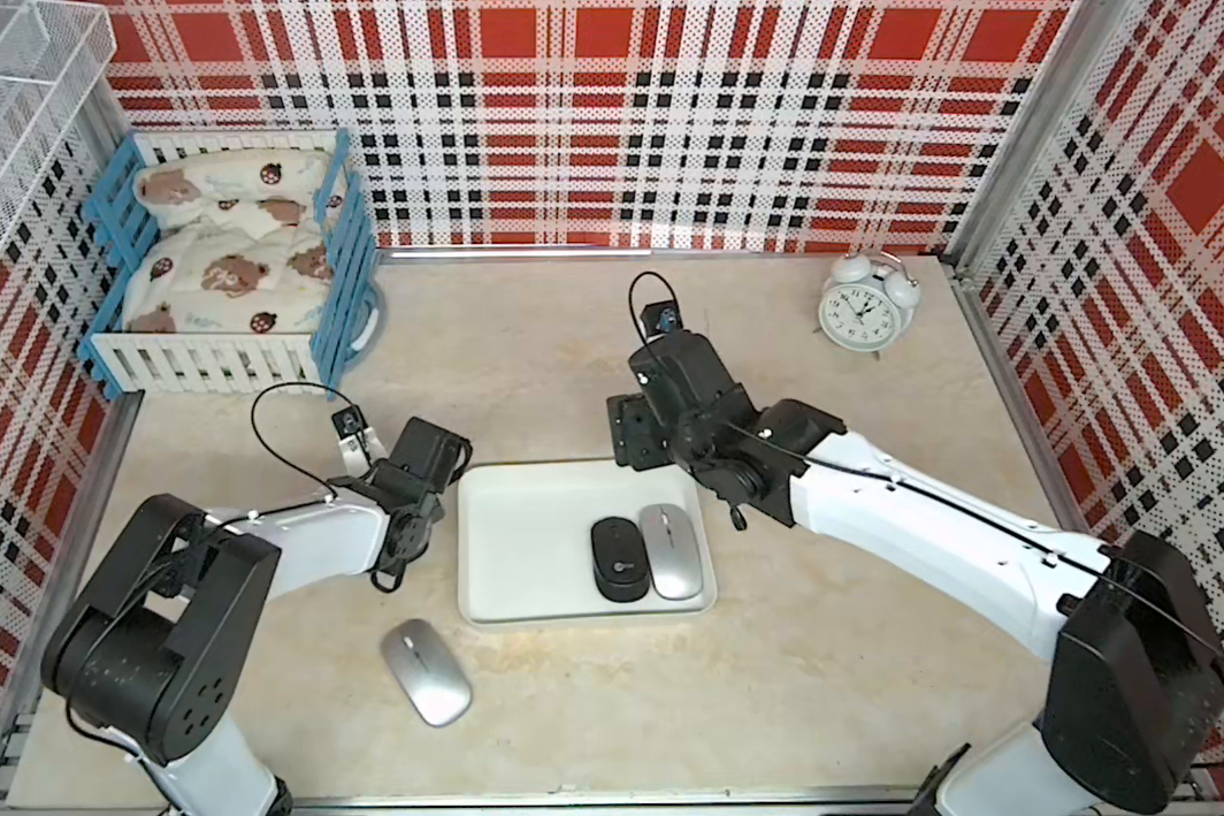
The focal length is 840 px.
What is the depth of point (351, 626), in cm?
90.4
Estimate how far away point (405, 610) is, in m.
0.903
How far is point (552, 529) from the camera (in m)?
0.956
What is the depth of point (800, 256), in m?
1.279
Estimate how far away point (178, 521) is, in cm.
50.7
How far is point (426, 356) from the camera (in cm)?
111.8
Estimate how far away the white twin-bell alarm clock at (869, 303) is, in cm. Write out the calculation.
Actual span ≈ 13.9 cm
Edges: (852, 353), (886, 253)
Span in the image = sqrt((886 - 852)^2 + (353 - 253)^2) = 106 px
Distance from the camera = focal length * actual span / span in the image = 840 * 13.9 / 106 = 110.2 cm
